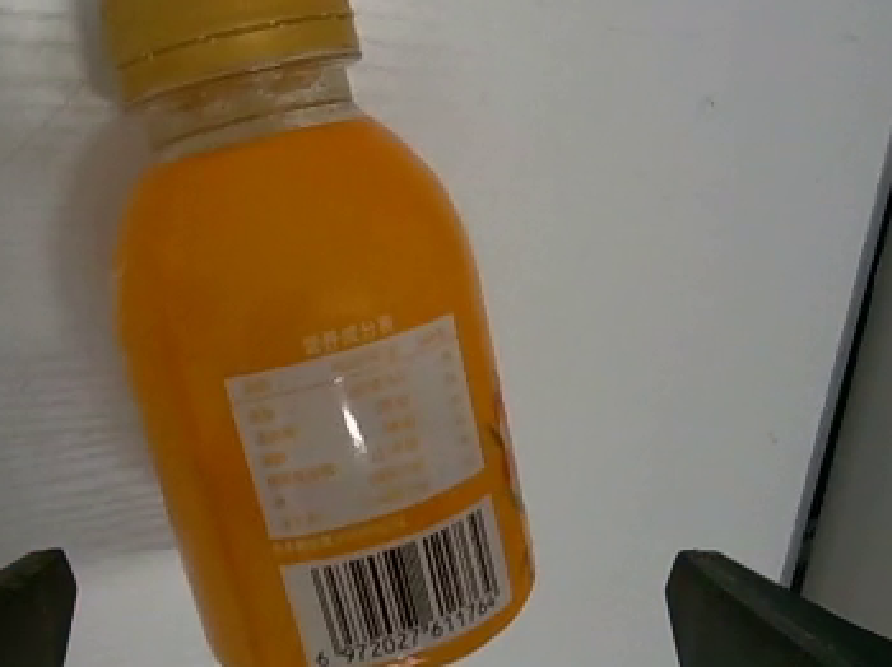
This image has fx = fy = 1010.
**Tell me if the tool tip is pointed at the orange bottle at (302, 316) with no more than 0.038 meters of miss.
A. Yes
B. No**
A. Yes

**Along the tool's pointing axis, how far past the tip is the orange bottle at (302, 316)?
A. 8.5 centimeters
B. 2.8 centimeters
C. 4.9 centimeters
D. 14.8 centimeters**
B. 2.8 centimeters

